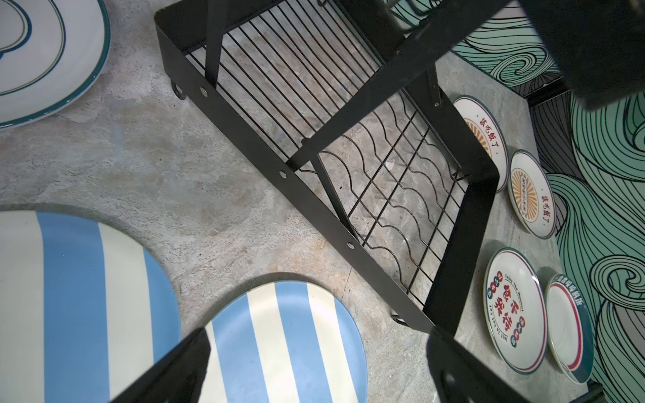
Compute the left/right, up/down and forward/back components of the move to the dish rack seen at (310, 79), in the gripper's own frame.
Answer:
Left 0.7 cm, up 9.5 cm and forward 29.0 cm.
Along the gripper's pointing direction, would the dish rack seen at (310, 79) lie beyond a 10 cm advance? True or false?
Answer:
True.
